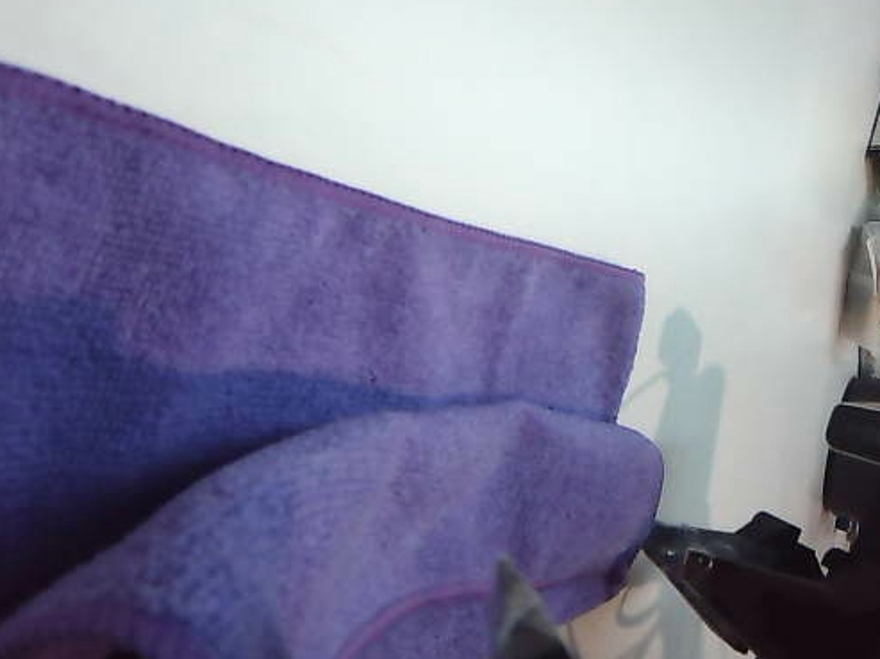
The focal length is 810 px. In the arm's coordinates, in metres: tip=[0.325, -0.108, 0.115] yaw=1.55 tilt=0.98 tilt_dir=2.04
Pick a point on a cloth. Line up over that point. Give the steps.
Cloth: at (104, 300)
Spot straight below the gripper: (8, 442)
Offset right in the picture ≈ 0.015 m
Offset up in the picture ≈ 0.024 m
Picture right, in the arm's axes = (cos(yaw), sin(yaw)) = (cos(1.55), sin(1.55)) = (0.021, 1.000)
Picture up, in the arm's axes = (-sin(yaw), cos(yaw)) = (-1.000, 0.021)
Move = offset right × picture right + offset up × picture up = 0.015 × (0.021, 1.000) + 0.024 × (-1.000, 0.021) = (-0.024, 0.016) m
New position = tip + move = (0.325, -0.108) + (-0.024, 0.016) = (0.301, -0.092) m
Distance to move = √((-0.024)² + 0.016²) = 0.029 m
Lined up to begin with (within 0.02 m)? 0.029 ≥ 0.02, so no
